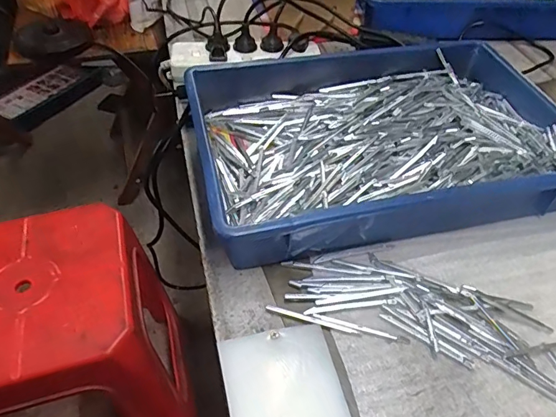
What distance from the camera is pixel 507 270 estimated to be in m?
0.464

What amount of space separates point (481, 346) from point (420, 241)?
125mm

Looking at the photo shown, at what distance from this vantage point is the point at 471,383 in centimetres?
38.5

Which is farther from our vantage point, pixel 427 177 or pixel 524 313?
pixel 427 177

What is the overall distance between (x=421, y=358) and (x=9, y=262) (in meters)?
0.570

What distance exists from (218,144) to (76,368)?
1.062 ft

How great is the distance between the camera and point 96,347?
1.875 feet

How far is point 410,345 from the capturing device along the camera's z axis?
40.7 cm

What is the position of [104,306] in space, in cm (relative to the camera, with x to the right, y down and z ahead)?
(-22.9, 13.0, 61.0)

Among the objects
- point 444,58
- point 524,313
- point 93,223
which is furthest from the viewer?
point 93,223

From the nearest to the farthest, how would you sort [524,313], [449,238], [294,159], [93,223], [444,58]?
[524,313]
[449,238]
[294,159]
[444,58]
[93,223]

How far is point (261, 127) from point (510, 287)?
341 mm

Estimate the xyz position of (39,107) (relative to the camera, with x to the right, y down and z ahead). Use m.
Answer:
(-0.746, -0.315, 1.444)

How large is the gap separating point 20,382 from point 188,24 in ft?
1.851

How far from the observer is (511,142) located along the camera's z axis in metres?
0.525

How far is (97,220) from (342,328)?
18.09 inches

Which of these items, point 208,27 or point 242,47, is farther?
point 208,27

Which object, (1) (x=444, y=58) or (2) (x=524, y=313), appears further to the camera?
(1) (x=444, y=58)

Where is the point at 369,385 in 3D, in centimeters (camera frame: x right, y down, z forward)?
(7.7, 14.9, 38.2)

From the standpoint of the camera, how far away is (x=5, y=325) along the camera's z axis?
0.592m

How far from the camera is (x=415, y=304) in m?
0.427

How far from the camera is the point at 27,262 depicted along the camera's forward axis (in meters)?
0.654

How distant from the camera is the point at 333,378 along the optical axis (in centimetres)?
38.3
